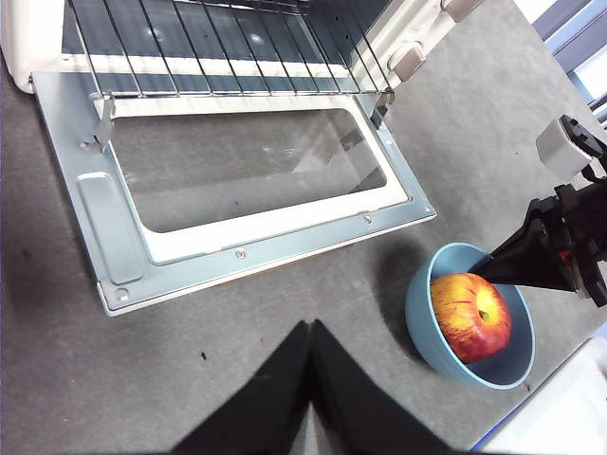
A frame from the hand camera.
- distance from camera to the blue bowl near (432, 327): 33.0 centimeters
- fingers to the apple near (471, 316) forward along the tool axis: 19.6 centimeters
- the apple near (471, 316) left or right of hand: Right
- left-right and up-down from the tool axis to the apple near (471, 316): 12.9 centimeters right; 11.7 centimeters down
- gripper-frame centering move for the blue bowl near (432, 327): 9.2 centimeters right; 11.6 centimeters down
